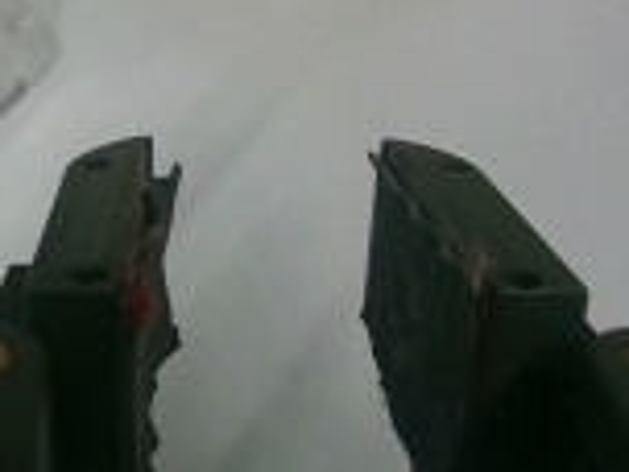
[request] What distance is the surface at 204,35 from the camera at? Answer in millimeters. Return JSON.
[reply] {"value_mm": 179}
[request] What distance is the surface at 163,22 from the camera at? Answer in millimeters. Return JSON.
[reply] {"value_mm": 179}
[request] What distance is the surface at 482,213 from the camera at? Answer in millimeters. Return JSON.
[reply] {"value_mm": 90}
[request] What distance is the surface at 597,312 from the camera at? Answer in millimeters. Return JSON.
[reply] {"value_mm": 164}
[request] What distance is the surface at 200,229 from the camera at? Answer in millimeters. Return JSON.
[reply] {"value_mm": 157}
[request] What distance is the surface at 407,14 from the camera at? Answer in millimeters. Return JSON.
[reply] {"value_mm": 192}
